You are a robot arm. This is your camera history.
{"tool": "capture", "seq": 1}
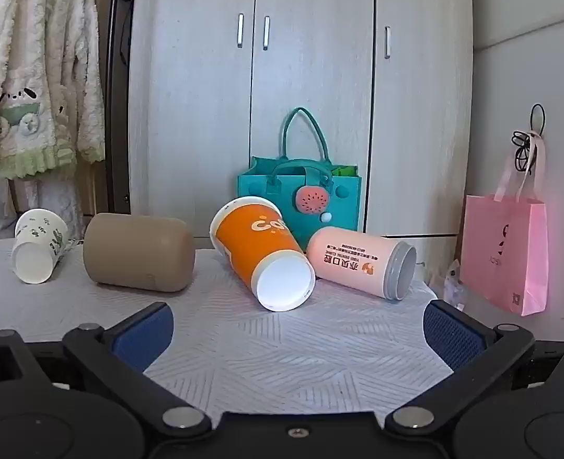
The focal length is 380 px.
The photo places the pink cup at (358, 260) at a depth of 39.2 cm.
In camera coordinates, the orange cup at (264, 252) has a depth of 36.3 cm.
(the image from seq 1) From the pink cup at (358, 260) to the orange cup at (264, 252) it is 9.9 cm.
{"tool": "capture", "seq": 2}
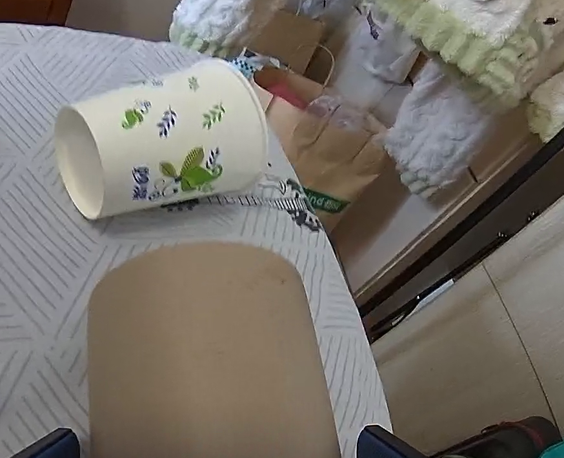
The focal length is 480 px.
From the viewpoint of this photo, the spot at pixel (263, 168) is 23.3 cm away.
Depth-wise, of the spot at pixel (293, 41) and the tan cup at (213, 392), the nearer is the tan cup at (213, 392).
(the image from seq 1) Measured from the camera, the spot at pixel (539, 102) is 78.9 cm away.
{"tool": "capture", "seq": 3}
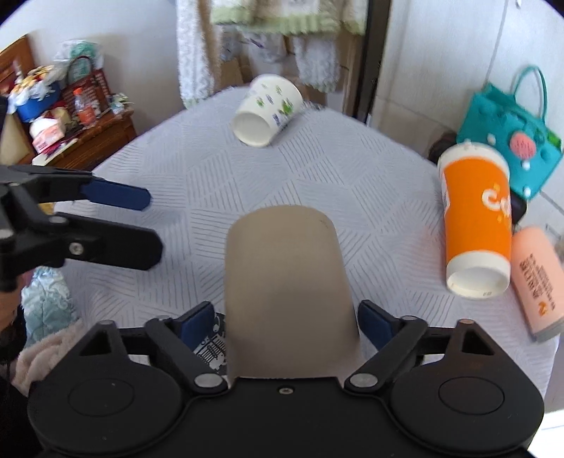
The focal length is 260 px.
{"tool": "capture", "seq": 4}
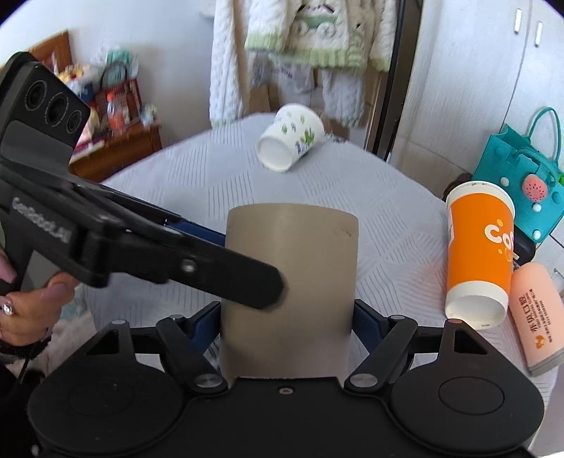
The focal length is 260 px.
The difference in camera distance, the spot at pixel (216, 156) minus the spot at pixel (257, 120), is -8.2 cm.
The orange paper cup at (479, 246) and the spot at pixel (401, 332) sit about 16.7 cm from each other.
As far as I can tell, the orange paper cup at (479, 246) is 18.2 cm from the camera.
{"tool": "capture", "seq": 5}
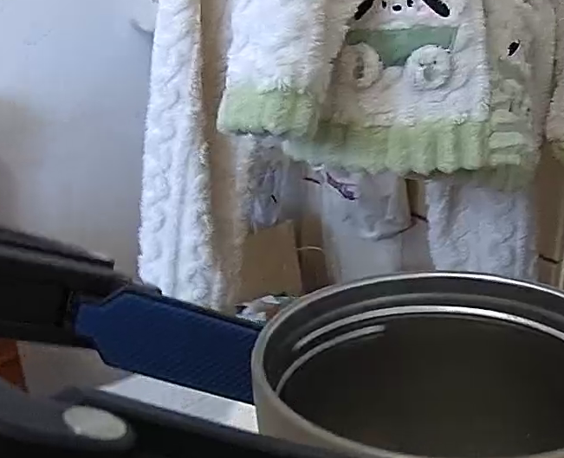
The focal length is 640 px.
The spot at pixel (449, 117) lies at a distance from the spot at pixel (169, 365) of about 56.2 cm.
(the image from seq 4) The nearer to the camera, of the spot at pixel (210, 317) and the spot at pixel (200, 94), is the spot at pixel (210, 317).
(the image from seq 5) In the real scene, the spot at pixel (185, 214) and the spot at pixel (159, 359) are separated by 76.0 cm, point to point.
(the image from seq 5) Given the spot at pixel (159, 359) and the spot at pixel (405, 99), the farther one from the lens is the spot at pixel (405, 99).
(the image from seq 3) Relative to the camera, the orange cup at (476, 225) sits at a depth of 17.2 cm.
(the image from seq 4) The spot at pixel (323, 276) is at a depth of 10.8 cm.
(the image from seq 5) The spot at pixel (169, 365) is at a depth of 14.5 cm.
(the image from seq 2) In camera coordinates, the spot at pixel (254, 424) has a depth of 9.9 cm.
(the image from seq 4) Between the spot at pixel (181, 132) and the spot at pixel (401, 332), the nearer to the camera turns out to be the spot at pixel (401, 332).
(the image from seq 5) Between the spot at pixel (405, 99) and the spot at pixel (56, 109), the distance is 89.3 cm.
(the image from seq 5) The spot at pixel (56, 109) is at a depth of 130.5 cm.
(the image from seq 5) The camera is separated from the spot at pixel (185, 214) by 89.6 cm.
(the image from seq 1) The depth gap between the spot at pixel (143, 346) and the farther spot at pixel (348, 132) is 99.1 cm.
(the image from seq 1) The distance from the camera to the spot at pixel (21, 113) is 68.6 cm.
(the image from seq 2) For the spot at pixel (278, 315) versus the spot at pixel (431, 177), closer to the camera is the spot at pixel (278, 315).
